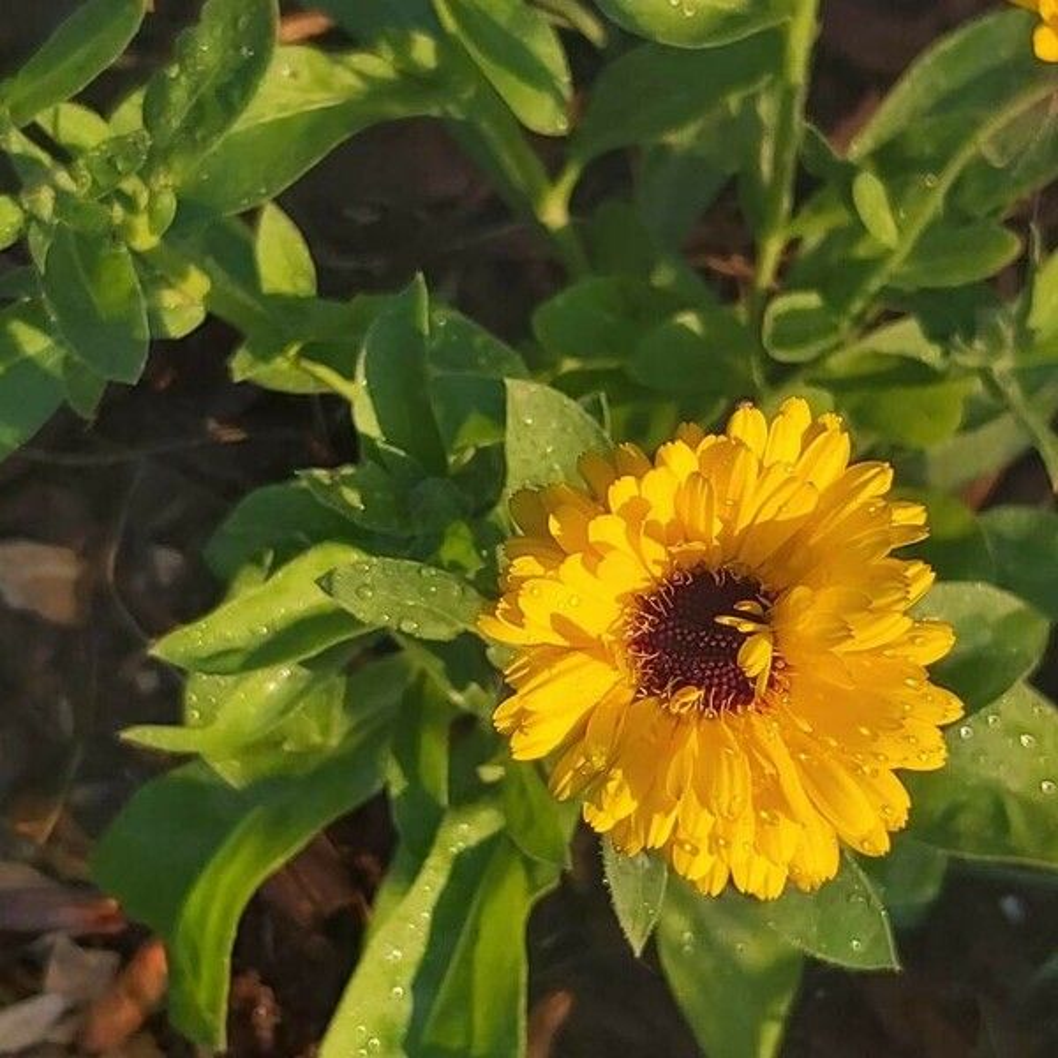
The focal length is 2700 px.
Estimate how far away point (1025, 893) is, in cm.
43.1
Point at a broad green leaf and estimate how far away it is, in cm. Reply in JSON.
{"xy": [223, 859], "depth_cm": 39.7}
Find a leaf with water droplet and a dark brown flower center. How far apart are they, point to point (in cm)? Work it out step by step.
Leaf with water droplet: pixel (406, 596), depth ≈ 32.5 cm
Dark brown flower center: pixel (693, 639), depth ≈ 32.5 cm
Gap across the image ≈ 3.5 cm
Depth gap = 32.5 - 32.5 = 0.0 cm
Distance = sqrt(gap across the image^2 + depth gap^2) = sqrt(3.5^2 + 0.0^2) = 3.5 cm
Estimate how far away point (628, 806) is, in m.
0.317
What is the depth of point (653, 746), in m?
0.323
